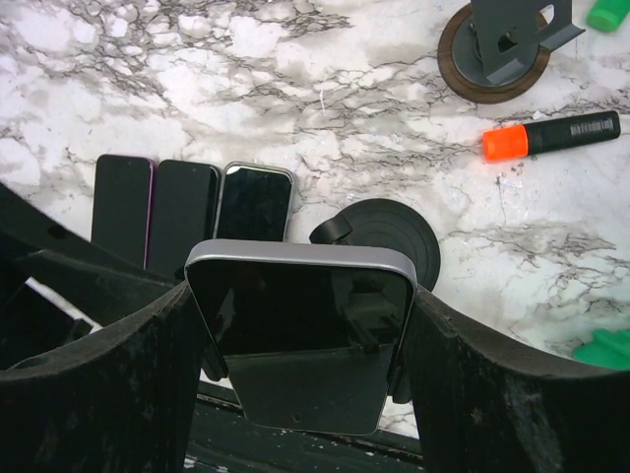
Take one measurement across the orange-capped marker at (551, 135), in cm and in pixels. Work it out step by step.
Actual size ≈ 2.6 cm
Endpoints: (548, 120), (554, 150)
Apparent size = sqrt((554 - 548)^2 + (150 - 120)^2) = 31 px
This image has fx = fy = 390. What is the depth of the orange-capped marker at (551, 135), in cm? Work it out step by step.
Depth = focal length * actual size / apparent size = 390 * 2.6 / 31 = 32.7 cm
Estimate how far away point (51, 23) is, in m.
0.435
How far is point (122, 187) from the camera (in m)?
0.406
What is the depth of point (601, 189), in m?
0.326
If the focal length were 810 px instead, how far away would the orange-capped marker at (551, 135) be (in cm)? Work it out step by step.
Depth = focal length * actual size / apparent size = 810 * 2.6 / 31 = 67.9 cm
